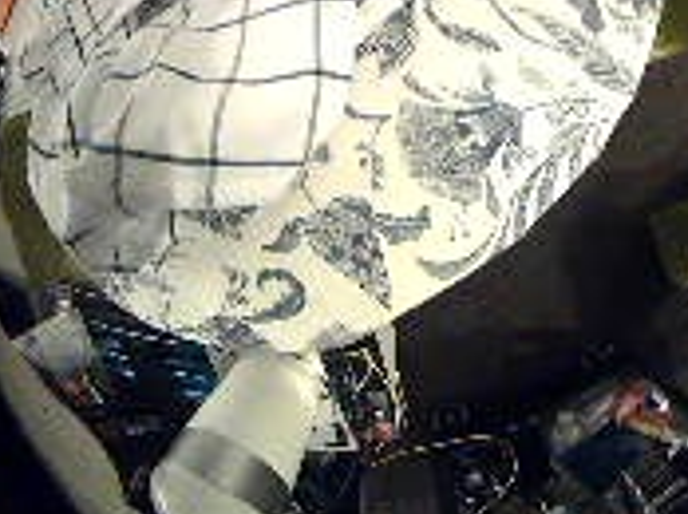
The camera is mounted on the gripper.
Input: Please report the distance between the lens and the point at 421,77.
Output: Approximately 174mm.
Input: Check if the point at 255,255 is closer to camera than the point at 618,255. Return a boolean.
Output: True
Input: I need to know which of the point at 634,294 and the point at 318,389 is farther from the camera.
Output: The point at 634,294.
Input: Could you tell me how far apart the point at 618,255 and the point at 255,255 really are?
Output: Approximately 1264mm.
Input: How far into the scene is the point at 377,152, counting from the camera?
Output: Approximately 196mm.
Input: What's the straight distance from the point at 421,77 over to the point at 318,389?
Output: Approximately 301mm.
